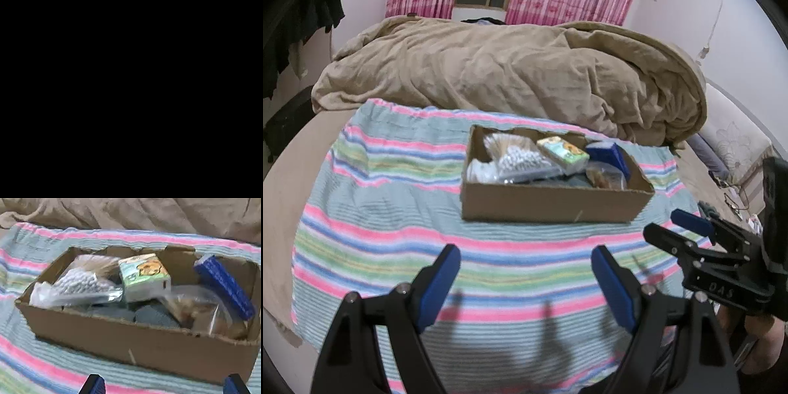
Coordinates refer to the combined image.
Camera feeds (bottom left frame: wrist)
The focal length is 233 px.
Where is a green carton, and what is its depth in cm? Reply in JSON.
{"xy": [143, 275], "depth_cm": 22.4}
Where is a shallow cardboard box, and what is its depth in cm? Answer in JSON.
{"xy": [145, 344], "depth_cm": 19.5}
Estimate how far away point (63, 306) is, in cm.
23.5
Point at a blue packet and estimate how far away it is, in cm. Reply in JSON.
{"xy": [225, 286], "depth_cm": 21.1}
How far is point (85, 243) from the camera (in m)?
0.389
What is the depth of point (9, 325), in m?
0.269
